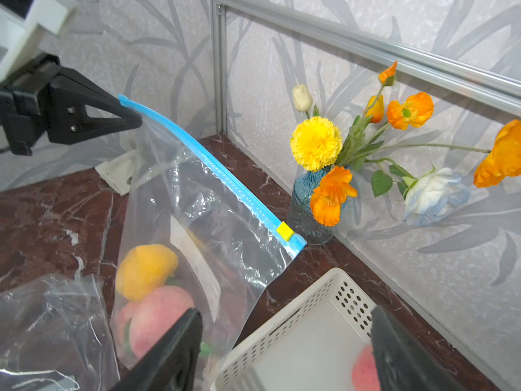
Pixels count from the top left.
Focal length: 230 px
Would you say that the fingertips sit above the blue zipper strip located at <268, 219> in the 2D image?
No.
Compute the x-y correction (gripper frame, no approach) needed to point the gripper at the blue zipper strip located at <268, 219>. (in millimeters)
You'd move 16 millimeters left and 29 millimeters down.
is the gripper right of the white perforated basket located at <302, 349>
no
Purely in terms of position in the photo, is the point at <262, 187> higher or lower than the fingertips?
The point at <262, 187> is higher in the photo.
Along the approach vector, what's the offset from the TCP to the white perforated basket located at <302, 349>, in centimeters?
17.3 centimeters more.
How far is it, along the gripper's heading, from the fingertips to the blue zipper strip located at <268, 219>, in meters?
About 0.107 meters along the axis.
